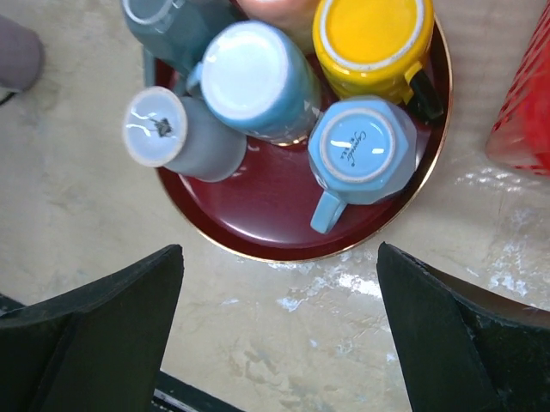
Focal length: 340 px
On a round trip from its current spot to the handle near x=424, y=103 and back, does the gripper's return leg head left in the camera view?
yes
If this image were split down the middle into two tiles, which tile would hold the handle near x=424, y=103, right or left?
right
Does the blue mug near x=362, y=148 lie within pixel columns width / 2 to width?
yes
